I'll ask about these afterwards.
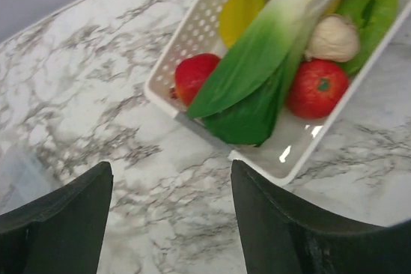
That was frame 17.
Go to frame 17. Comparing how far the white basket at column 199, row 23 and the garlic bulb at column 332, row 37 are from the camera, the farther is the white basket.
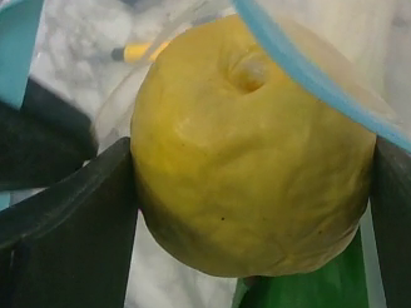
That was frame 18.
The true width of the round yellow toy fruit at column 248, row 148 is 6.7 centimetres.
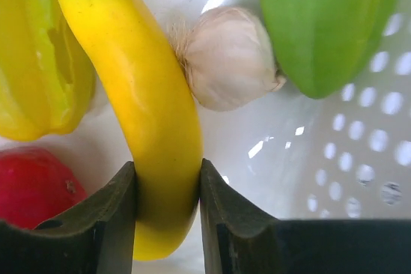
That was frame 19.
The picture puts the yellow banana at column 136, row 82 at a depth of 10.8 centimetres.
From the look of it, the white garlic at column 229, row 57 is 11.7 centimetres from the camera.
